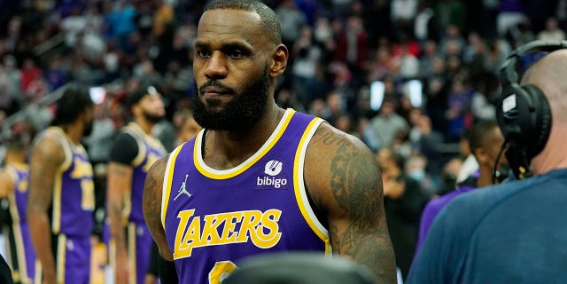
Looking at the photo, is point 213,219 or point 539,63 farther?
point 213,219

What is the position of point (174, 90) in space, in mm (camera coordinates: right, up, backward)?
(-2054, 981, -17688)

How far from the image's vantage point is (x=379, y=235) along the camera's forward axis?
3428 millimetres

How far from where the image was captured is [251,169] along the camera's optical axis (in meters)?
3.64

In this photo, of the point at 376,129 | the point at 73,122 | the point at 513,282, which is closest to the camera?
the point at 513,282

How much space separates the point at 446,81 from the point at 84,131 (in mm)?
9312

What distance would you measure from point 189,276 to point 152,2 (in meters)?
18.9

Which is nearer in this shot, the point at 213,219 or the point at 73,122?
the point at 213,219

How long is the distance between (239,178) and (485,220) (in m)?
1.41

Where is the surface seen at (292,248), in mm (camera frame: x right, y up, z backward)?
(34, -391, -3453)

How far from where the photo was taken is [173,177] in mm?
3789

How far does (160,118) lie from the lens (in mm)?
8039

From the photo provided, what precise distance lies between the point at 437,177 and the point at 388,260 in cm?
1045

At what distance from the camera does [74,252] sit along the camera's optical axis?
7.52 m

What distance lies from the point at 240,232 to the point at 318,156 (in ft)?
1.34

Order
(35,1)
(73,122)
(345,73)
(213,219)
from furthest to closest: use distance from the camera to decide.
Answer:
1. (35,1)
2. (345,73)
3. (73,122)
4. (213,219)

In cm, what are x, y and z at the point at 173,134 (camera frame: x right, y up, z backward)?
(-173, 12, -1467)

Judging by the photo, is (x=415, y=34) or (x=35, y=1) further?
(x=35, y=1)

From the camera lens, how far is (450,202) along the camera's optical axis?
2457 mm

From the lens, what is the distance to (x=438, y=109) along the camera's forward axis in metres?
15.7

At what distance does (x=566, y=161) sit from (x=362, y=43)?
53.1 feet

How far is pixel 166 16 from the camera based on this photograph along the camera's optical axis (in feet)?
68.4

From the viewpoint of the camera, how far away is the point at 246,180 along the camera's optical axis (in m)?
3.60
